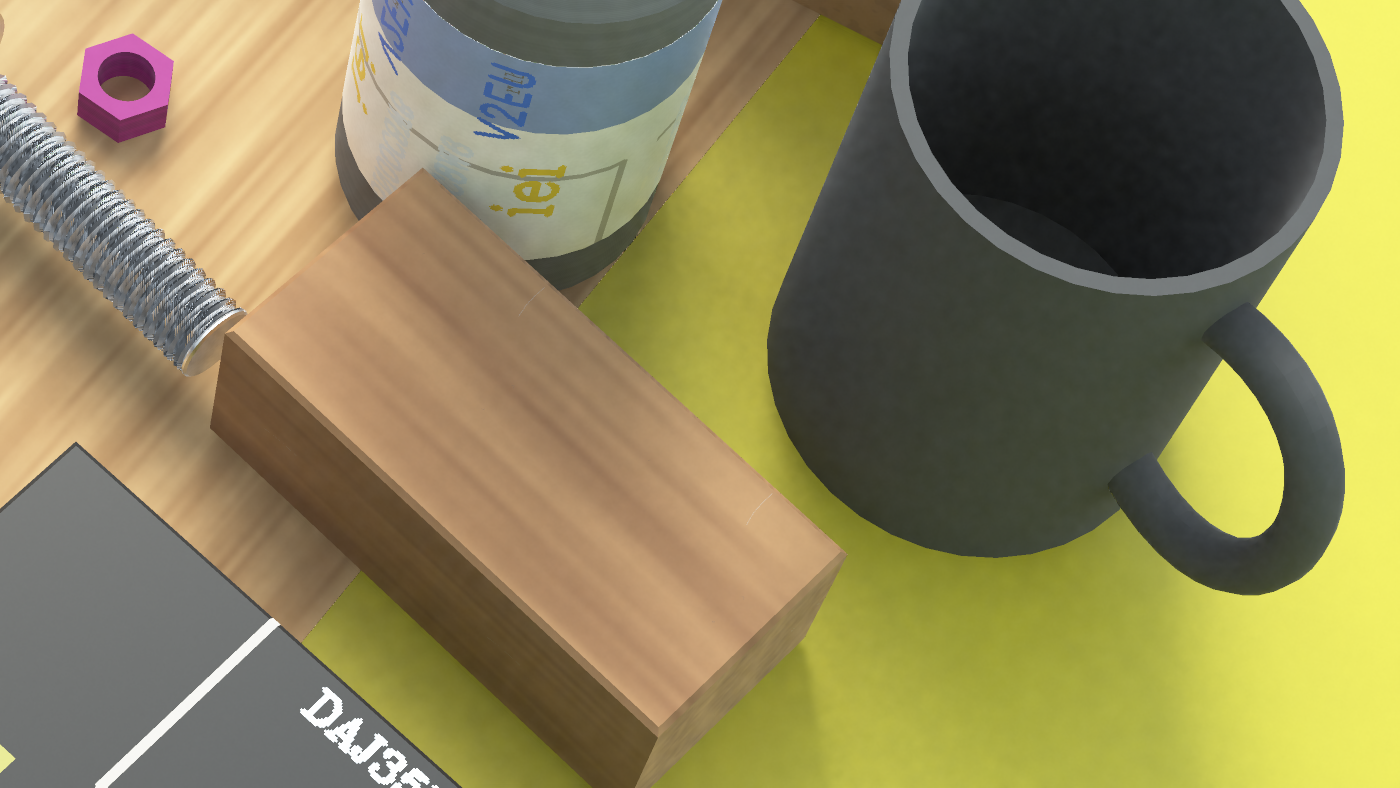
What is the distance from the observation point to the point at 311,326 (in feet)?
2.18

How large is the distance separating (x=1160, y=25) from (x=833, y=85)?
9.0 centimetres

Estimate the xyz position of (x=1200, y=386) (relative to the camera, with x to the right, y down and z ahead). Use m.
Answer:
(0.086, -0.001, 0.678)

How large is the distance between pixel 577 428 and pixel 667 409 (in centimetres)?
1.6

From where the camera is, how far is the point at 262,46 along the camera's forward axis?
2.400 ft

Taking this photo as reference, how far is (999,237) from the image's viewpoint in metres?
0.62

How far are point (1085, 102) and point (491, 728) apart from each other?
154mm

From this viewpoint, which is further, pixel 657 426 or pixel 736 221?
pixel 736 221

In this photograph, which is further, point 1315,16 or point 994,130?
point 1315,16

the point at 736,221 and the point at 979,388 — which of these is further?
the point at 736,221

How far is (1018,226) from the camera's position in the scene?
73.9 cm

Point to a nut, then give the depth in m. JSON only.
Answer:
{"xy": [130, 64], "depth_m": 0.720}

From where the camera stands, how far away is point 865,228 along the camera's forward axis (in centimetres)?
65.4

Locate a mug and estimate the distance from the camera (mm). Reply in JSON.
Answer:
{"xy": [1031, 351], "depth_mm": 642}

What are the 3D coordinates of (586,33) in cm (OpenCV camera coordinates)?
(-1.8, -5.8, 63.6)

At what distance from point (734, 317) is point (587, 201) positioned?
0.05 metres

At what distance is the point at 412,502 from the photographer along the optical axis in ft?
2.15

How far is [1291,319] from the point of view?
2.447 feet

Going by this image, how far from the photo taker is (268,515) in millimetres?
690
